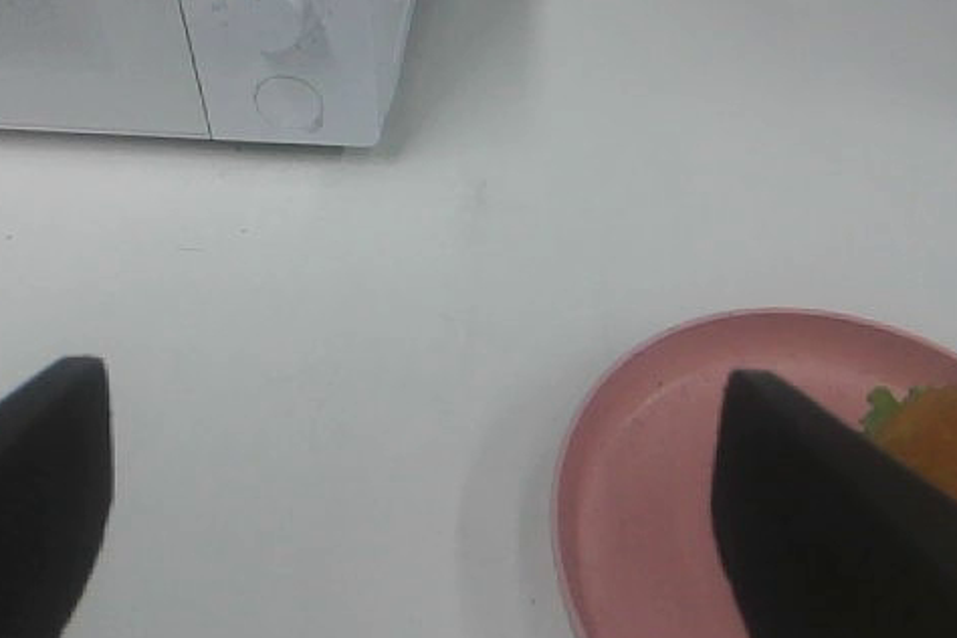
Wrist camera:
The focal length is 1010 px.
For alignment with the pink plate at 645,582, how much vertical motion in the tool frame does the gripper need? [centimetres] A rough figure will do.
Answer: down 19
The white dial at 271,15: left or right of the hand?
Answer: left
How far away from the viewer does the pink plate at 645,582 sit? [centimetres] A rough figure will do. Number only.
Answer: 37
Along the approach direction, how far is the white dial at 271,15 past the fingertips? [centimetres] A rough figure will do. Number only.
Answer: 36
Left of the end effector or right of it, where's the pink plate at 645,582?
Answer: right
